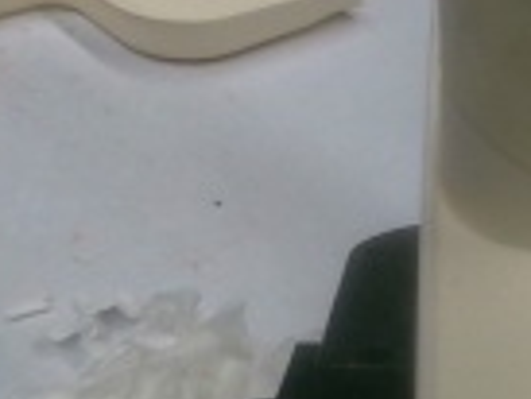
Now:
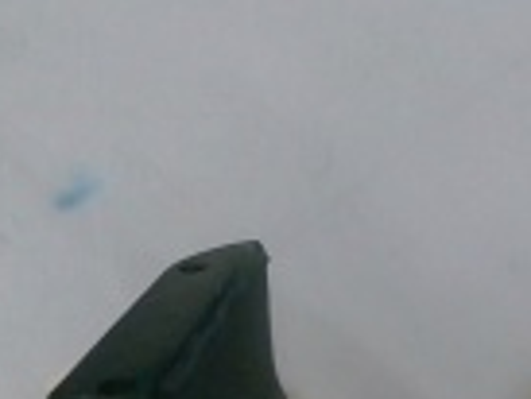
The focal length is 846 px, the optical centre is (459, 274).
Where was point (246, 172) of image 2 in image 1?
out of view
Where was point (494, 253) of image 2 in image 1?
out of view
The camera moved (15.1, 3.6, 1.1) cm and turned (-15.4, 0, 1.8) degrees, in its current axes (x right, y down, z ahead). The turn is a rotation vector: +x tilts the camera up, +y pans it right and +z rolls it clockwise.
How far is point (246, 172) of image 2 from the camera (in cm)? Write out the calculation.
Match in image 1: out of view, so can't triangulate
Depth by eye ≈ 21.5 cm
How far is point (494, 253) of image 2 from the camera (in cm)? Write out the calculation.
Match in image 1: out of view, so can't triangulate
Depth by eye ≈ 21.3 cm
